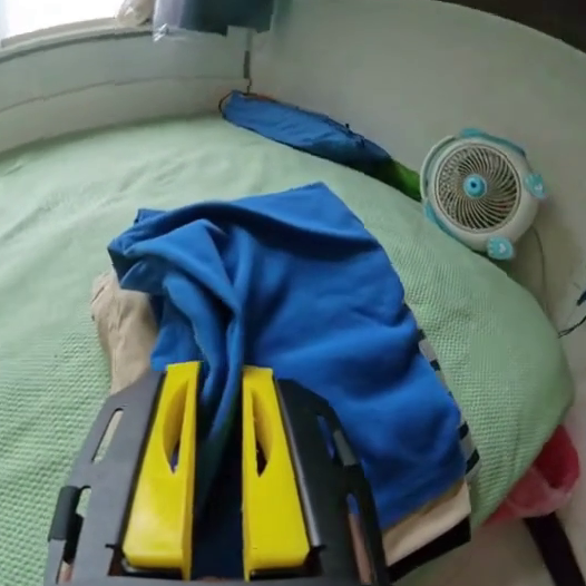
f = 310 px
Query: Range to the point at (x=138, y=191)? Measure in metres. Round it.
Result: 0.67 m
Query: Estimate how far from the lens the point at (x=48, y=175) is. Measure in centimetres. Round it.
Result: 75 cm
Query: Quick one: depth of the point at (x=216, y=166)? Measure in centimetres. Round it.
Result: 84 cm
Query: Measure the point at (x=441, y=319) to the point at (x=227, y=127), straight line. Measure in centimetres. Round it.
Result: 116 cm
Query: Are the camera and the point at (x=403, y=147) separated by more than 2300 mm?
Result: no
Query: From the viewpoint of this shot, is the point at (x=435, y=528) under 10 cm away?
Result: no
